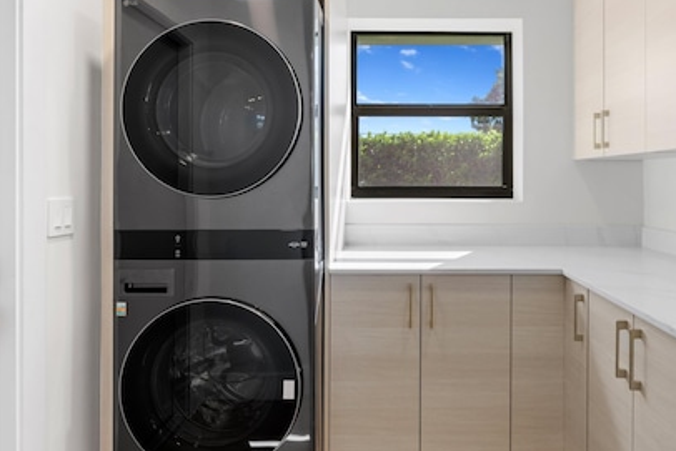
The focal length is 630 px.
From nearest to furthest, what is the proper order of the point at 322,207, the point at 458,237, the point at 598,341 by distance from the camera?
the point at 598,341 → the point at 322,207 → the point at 458,237

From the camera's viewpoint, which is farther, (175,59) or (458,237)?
(458,237)

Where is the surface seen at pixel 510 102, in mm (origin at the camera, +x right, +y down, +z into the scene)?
(879, -628, 3125)

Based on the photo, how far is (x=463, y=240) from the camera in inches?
119

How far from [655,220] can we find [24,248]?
99.2 inches

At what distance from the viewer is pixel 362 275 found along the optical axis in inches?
90.6

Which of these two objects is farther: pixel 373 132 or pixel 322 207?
pixel 373 132

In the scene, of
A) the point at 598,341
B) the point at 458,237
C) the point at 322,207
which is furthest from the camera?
the point at 458,237

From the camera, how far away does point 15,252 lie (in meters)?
1.85

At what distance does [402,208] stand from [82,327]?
147 cm

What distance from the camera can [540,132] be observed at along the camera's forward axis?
2975mm

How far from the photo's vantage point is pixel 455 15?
9.70 feet

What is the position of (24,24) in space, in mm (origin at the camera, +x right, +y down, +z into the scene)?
(-874, -568, 1827)

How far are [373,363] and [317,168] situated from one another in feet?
2.46

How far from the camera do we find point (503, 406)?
2.29 m

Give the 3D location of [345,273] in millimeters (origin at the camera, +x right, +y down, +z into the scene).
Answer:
(31, 170, 2291)

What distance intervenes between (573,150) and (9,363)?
243 centimetres

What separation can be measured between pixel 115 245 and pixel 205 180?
36 cm

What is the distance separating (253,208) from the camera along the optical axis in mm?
2068

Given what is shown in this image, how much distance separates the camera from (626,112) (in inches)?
88.6

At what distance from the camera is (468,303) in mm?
2281

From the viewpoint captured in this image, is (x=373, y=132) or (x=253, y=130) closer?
(x=253, y=130)

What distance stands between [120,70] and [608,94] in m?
1.82
